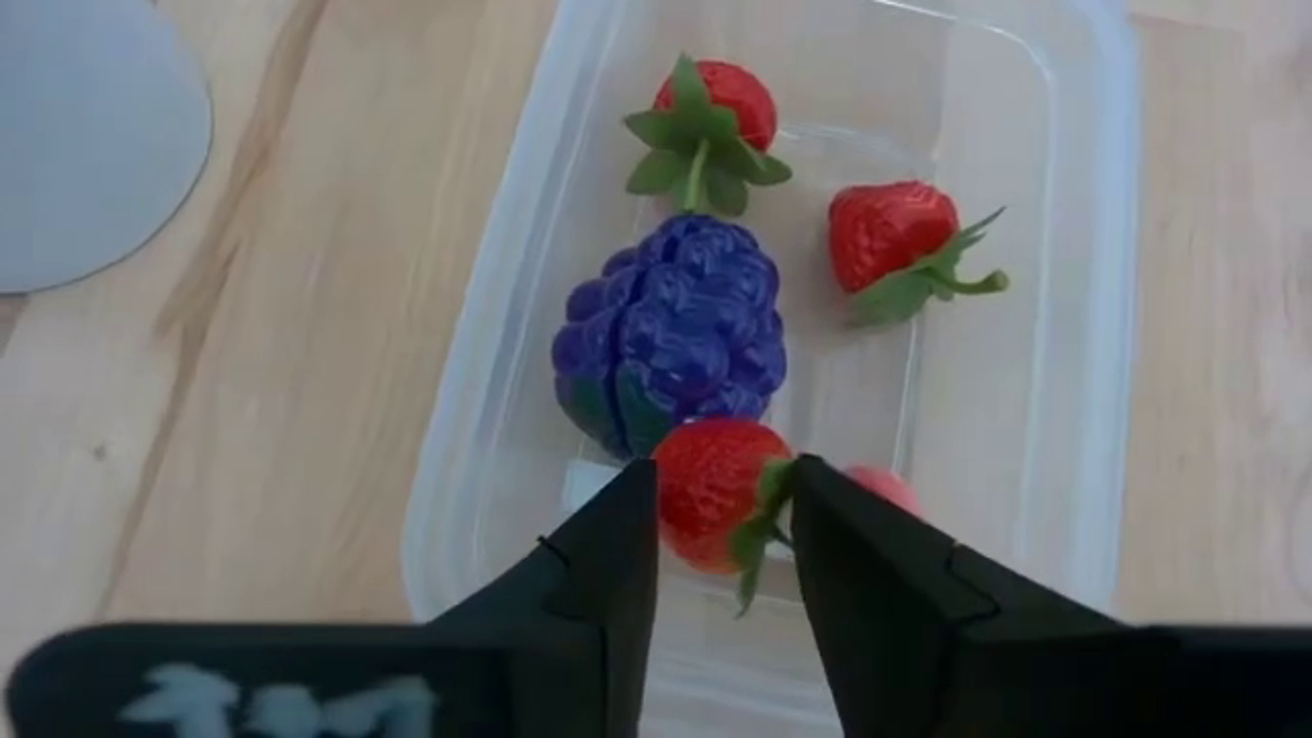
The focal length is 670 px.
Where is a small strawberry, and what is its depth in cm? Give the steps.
Pixel: (898, 242)
Edge pixels: (832, 258), (973, 245)
Apparent size = sqrt((973 - 832)^2 + (258 - 245)^2) = 142 px
Physical size ≈ 3.4 cm
Depth = focal length * physical size / apparent size = 670 * 3.4 / 142 = 16.0 cm
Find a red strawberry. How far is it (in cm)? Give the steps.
Pixel: (712, 454)
Edge pixels: (677, 552), (737, 420)
Apparent size = sqrt((737 - 677)^2 + (552 - 420)^2) = 145 px
Physical size ≈ 2.3 cm
Depth = focal length * physical size / apparent size = 670 * 2.3 / 145 = 10.6 cm
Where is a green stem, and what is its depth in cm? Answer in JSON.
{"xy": [693, 173], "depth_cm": 16.0}
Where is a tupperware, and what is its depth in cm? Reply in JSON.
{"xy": [964, 93], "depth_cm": 20.1}
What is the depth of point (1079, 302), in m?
0.18
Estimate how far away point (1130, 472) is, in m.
0.17
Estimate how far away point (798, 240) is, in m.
0.18
